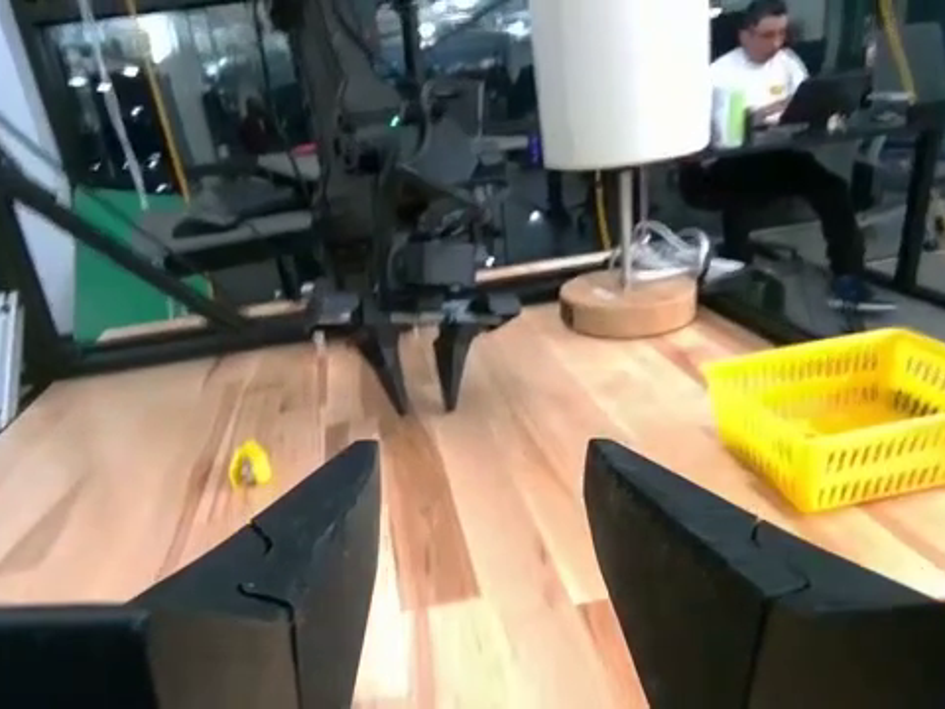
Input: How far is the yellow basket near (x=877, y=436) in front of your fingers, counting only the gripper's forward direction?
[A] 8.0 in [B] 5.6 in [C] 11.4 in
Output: [A]
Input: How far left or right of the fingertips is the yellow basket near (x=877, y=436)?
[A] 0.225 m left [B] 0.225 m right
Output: [B]
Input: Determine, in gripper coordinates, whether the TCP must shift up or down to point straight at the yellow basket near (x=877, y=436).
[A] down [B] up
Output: [A]
